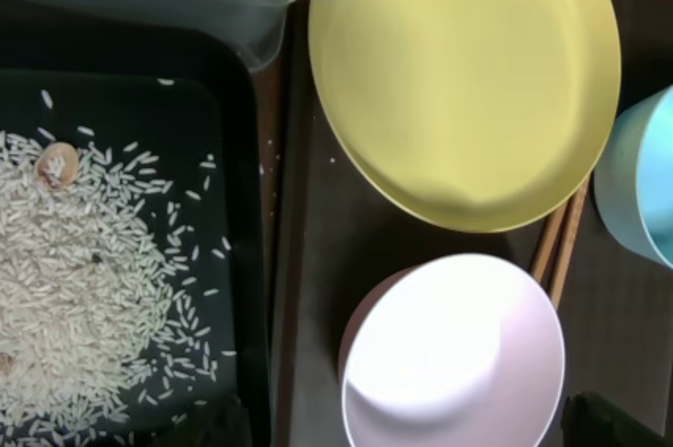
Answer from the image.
What two moves in the plane normal to the approach direction would put the TCP in line with the black tray at pixel 0,51? 150 millimetres left; 52 millimetres up
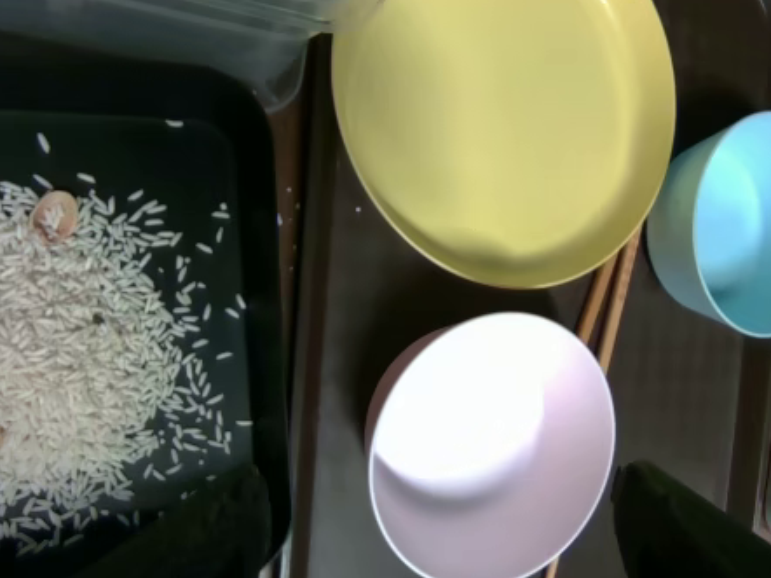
What two moves in the plane normal to the approach direction would put the TCP in line with the black tray at pixel 96,100? 123 millimetres left; 45 millimetres up
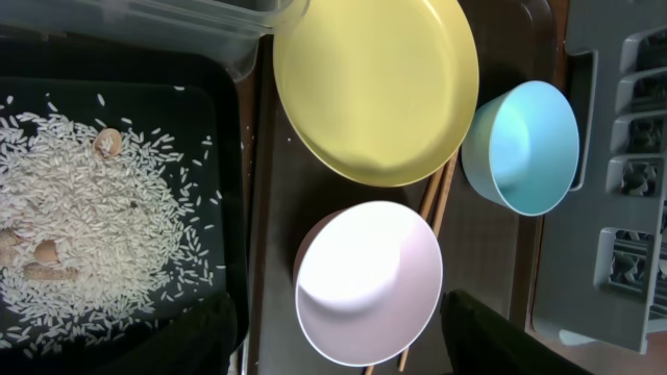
What two moves in the plane normal to the approach direction would put the TCP in line with the black tray at pixel 70,71? 153 millimetres left; 48 millimetres up
